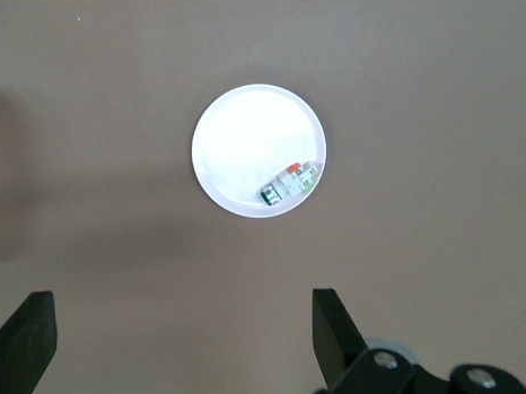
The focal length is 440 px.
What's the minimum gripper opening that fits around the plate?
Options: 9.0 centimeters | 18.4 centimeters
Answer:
18.4 centimeters
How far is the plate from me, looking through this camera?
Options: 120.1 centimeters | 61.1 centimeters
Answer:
61.1 centimeters
